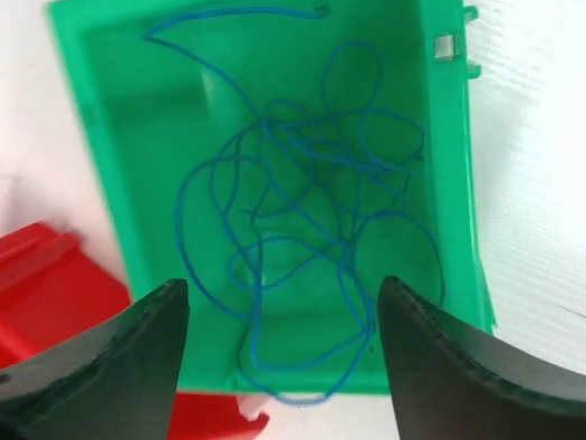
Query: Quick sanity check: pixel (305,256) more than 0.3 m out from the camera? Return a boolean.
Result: false
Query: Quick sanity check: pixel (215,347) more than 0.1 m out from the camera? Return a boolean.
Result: true
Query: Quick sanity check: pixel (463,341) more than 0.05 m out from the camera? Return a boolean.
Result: true
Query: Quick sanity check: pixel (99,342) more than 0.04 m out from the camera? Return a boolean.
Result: true
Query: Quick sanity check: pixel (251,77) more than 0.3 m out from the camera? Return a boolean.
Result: false
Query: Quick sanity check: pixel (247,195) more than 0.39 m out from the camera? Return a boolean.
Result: false
